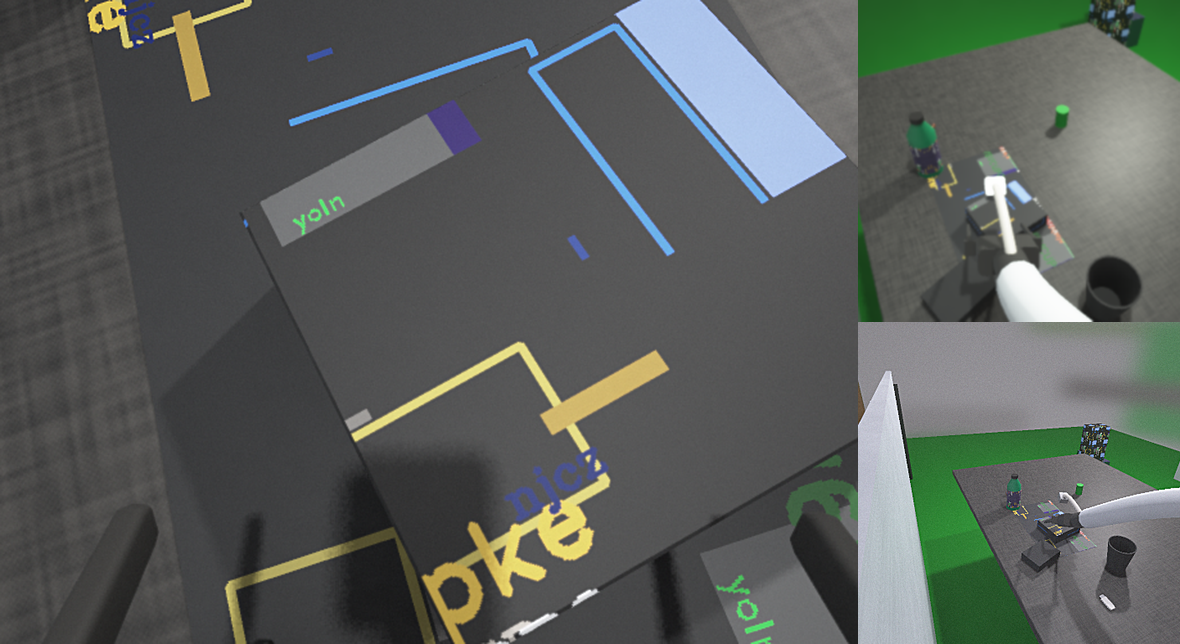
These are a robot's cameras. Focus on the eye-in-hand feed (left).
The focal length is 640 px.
[request] How far is the point at (500, 631) located from the box near (586, 311)?
[reply] 2.6 inches
[request] What's the depth to the box near (586, 311)?
[reply] 5.5 inches
[request] I'd like to know how much farther the point at (746, 29) is than the point at (553, 281) from where the camera is.
[reply] 2.4 inches
